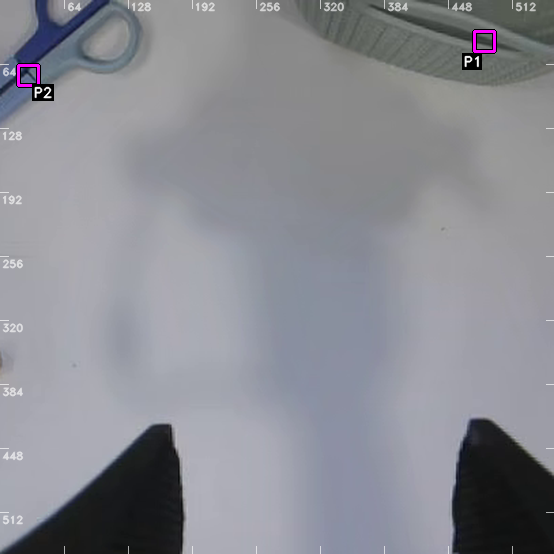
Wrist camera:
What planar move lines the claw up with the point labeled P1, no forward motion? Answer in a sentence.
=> The end effector points straight at the point labeled P1 after shifting 6.9 cm to the right and 5.7 cm up.
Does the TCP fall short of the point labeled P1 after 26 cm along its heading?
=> No.
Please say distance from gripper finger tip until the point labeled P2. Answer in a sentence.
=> The gap between the jaw tips and the point labeled P2 is about 26.6 cm.
